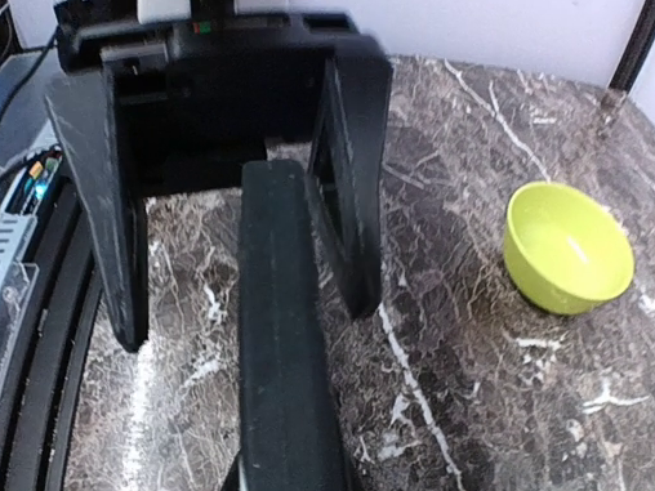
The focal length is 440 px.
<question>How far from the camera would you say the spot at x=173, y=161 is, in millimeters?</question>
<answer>151</answer>
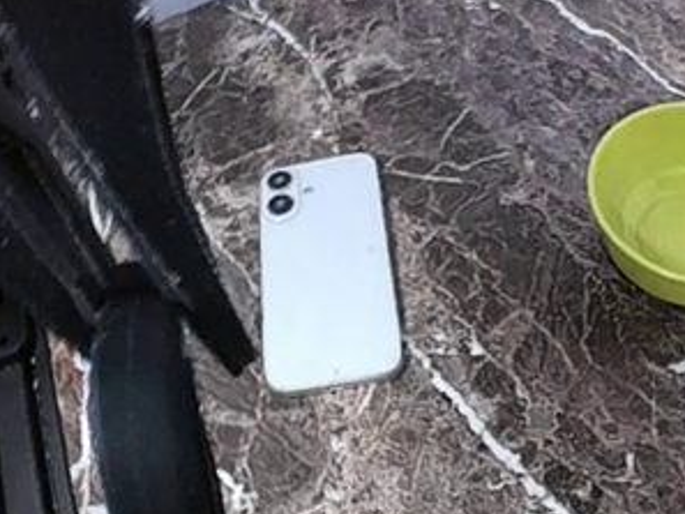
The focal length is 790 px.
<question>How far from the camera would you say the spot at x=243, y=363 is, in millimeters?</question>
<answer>126</answer>
